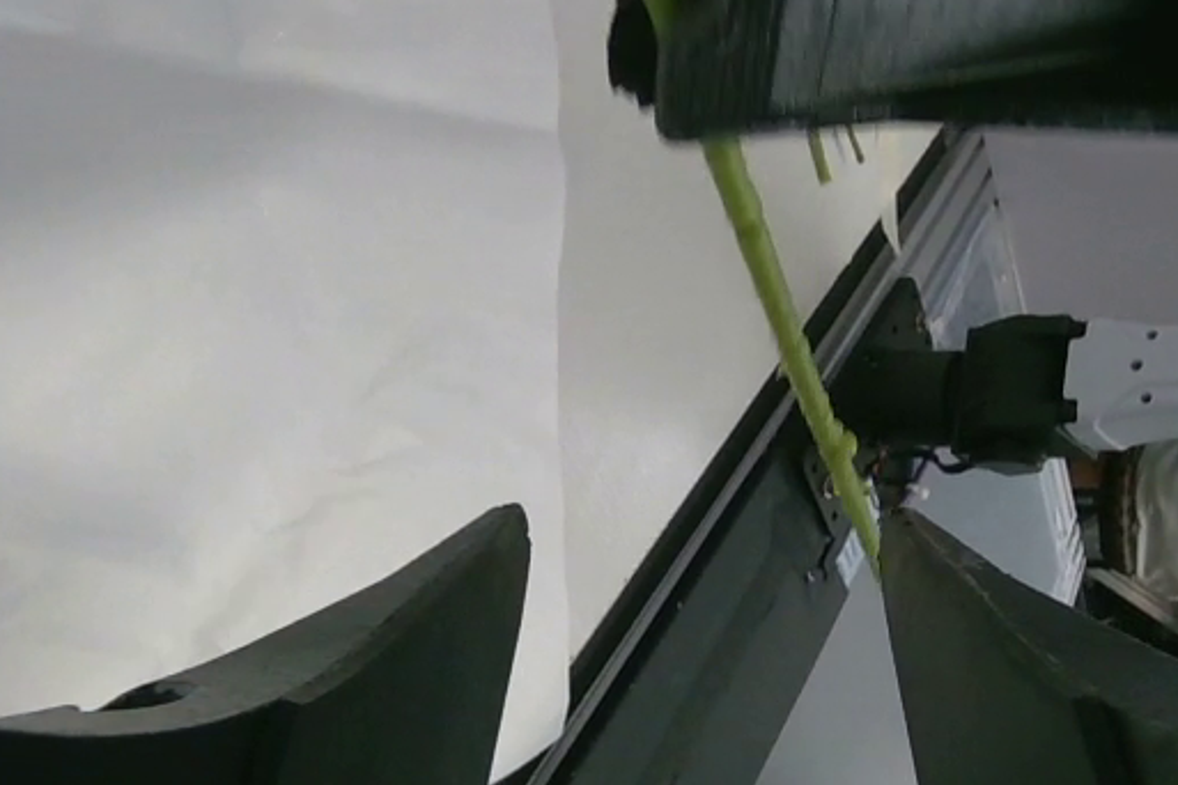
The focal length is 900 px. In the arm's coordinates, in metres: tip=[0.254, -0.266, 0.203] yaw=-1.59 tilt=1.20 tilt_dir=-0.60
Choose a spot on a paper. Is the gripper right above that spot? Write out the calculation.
Paper: at (269, 157)
Where the gripper would land: (176, 485)
Error right in the picture ≈ 0.025 m
Error up in the picture ≈ 0.099 m
Picture right, in the arm's axes = (cos(yaw), sin(yaw)) = (cos(-1.59), sin(-1.59)) = (-0.019, -1.000)
Picture up, in the arm's axes = (-sin(yaw), cos(yaw)) = (1.000, -0.019)
Move = error right * picture right + error up * picture up = 0.025 * (-0.019, -1.000) + 0.099 * (1.000, -0.019) = (0.099, -0.027) m
New position = tip + move = (0.254, -0.266) + (0.099, -0.027) = (0.353, -0.293) m
Length of the move = sqrt(0.099^2 + (-0.027)^2) = 0.103 m
Lined up (within 0.02 m)? 0.103 >= 0.02, so no
